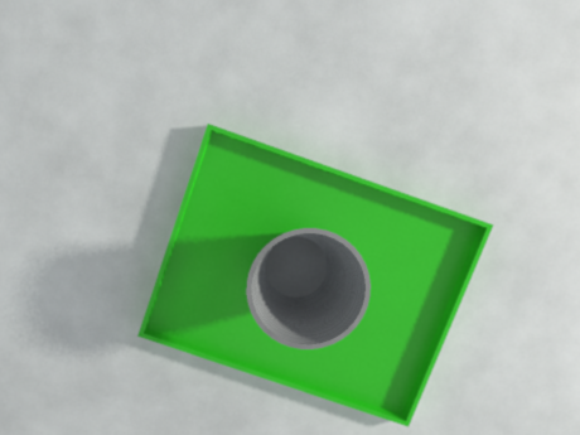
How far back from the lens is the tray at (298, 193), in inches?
15.5 in

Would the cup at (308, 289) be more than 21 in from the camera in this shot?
no

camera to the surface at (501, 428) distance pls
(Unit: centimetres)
42.5 cm

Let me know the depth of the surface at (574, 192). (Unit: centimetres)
41.4 cm

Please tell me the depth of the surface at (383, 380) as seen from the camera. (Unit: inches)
16.2 in

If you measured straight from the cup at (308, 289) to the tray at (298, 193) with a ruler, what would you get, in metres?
0.073 m

